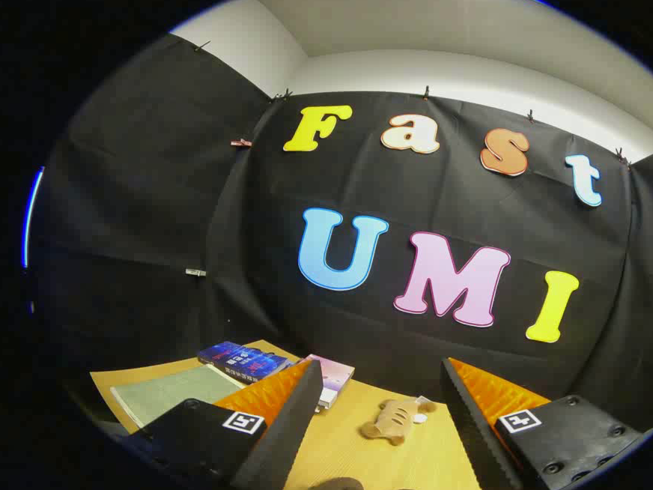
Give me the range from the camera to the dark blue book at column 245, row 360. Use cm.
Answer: 66.3 cm
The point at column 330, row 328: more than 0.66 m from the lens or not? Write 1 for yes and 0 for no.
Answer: 1
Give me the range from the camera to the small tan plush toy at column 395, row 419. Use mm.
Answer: 433 mm
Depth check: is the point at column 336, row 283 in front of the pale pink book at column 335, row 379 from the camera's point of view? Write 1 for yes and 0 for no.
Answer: 0
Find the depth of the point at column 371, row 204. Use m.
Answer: 0.910 m
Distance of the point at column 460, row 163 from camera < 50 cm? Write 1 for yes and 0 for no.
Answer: 0
